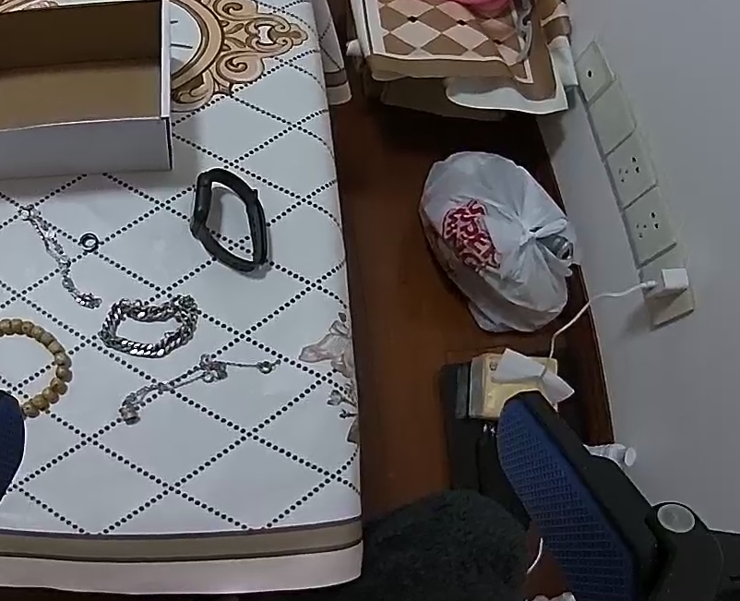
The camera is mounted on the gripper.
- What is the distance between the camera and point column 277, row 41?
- About 0.473 meters.
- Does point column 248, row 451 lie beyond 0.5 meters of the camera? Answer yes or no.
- No.
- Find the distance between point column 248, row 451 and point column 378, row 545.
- About 0.126 meters.
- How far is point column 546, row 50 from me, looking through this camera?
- About 0.861 meters.
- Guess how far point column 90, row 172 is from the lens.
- About 0.389 meters.
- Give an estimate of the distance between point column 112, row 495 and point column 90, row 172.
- About 0.242 meters.
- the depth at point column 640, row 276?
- About 0.787 meters.
